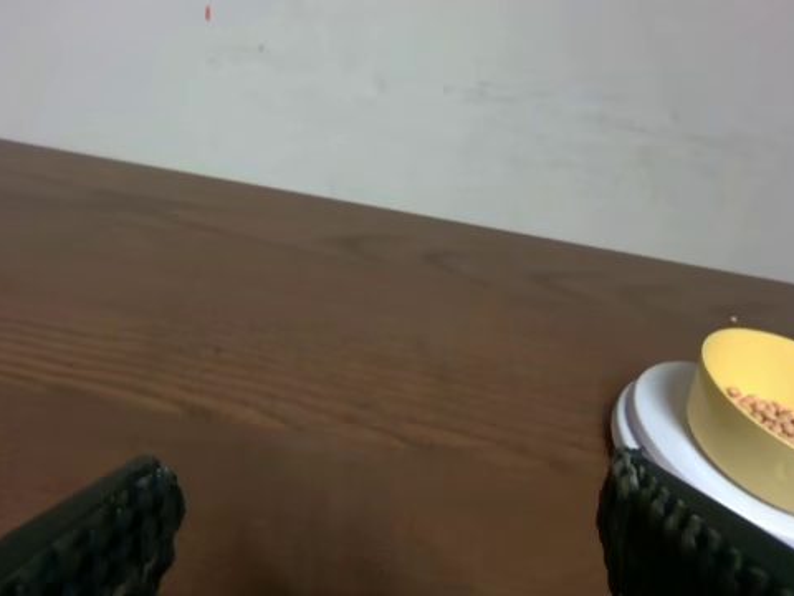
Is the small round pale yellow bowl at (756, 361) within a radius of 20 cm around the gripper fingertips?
No.
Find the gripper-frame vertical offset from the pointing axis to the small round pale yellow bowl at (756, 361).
Down: 11.5 cm.
